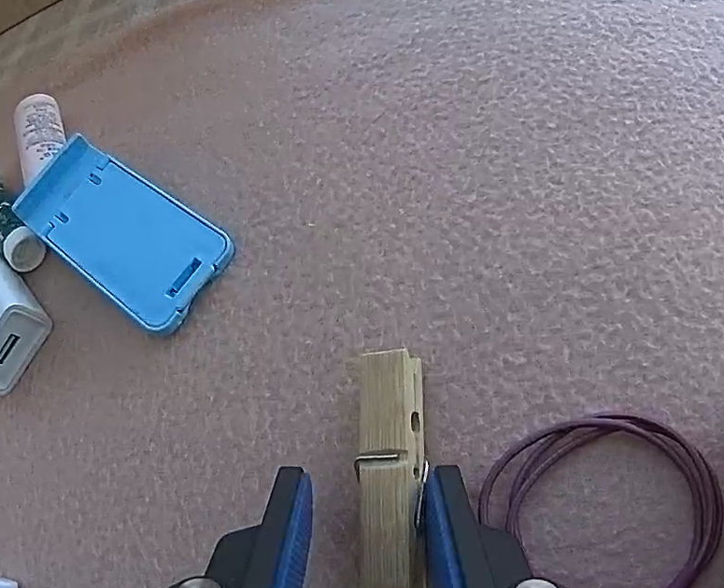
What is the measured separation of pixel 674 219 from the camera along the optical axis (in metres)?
0.131

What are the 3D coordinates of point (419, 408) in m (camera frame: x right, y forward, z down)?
(0.013, 0.127, 0.026)

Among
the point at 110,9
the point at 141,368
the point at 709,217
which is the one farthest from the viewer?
the point at 110,9

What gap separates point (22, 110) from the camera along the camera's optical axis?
19.6cm

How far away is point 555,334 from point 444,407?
0.031m

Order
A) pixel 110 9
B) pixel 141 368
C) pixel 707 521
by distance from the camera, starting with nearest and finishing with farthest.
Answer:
pixel 707 521 < pixel 141 368 < pixel 110 9

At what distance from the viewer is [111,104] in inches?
8.28

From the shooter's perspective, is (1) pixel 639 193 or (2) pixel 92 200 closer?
(1) pixel 639 193

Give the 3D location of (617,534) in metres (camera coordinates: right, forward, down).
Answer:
(0.056, 0.109, 0.052)

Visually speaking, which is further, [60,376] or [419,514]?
[60,376]

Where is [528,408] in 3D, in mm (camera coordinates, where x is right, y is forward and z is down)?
(38, 125, 26)

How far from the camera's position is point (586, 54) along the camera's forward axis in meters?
0.156

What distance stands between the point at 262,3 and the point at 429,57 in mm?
81

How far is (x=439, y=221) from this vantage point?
0.149 meters

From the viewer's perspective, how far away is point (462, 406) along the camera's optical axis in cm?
13.0

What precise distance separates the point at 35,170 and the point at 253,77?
0.086 m

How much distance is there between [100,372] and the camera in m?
0.162

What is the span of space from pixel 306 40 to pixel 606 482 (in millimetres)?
168

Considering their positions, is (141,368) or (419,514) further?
(141,368)

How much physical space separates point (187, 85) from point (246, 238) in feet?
0.256

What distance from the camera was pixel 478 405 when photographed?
5.06 inches

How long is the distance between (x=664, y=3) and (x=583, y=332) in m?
0.122

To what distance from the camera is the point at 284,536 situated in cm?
9.1
